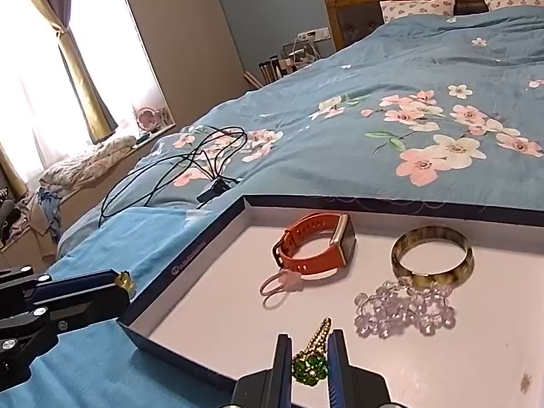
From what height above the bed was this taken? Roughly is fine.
About 19 cm.
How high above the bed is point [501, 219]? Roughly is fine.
About 2 cm.
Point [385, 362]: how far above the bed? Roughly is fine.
About 0 cm.
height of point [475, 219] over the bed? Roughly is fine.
About 2 cm.
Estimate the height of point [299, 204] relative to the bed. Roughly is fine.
About 2 cm.
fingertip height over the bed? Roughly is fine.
About 8 cm.
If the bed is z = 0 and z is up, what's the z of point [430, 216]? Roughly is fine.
About 2 cm.
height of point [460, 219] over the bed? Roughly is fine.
About 2 cm.
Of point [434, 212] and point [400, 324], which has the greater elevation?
Point [434, 212].
